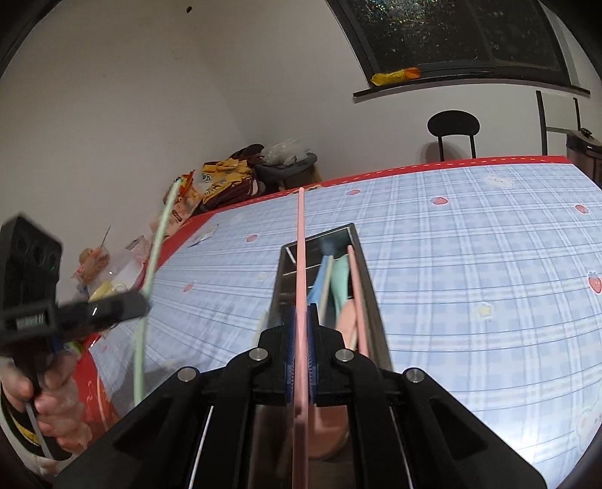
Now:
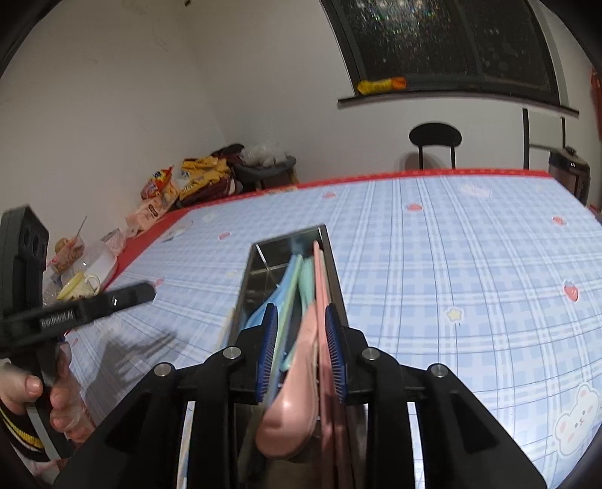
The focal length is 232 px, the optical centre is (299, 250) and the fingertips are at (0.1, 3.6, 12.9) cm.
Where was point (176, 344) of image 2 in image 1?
[209, 349]
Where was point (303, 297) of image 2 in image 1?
[336, 297]
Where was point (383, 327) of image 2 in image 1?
[416, 326]
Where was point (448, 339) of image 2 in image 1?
[479, 336]
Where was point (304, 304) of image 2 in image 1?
[337, 304]
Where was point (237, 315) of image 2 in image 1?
[271, 319]
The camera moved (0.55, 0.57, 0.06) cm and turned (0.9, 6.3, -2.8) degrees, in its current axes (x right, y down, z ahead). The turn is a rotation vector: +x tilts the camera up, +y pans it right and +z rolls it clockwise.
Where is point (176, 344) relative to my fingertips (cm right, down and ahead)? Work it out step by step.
Same point in image 1: (209, 349)
Lens distortion: too large to triangulate
Estimated depth: about 23.6 cm
Right of the camera: about -15.0 cm
Down from the camera: about 11.5 cm
Offset = (right, down, depth) - fingertips = (-15.0, 11.5, 23.6) - (0.1, 3.6, 12.9) = (-15.1, 7.9, 10.7) cm
If I closed now, would that point be between the fingertips? no
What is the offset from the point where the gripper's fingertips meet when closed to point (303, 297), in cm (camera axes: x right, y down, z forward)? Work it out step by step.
Same point in image 1: (336, 297)
Lens distortion: small
Without the rotation = (336, 297) rotated by (-0.9, -6.3, 2.8) degrees = (308, 301)
Disparity in x = 308 - 303 = 5 px, too small to triangulate
Estimated depth: about 22.3 cm
Right of the camera = (x - centre x) * depth / focal length = (303 - 299) * 22.3 / 232 = 0.4 cm
Down from the camera = (y - centre y) * depth / focal length = (297 - 250) * 22.3 / 232 = 4.5 cm
Offset = (right, down, depth) - fingertips = (0.4, 4.5, 22.3) - (0.1, 3.6, 12.9) = (0.3, 0.9, 9.4) cm
If I closed now, would that point be between the fingertips? no
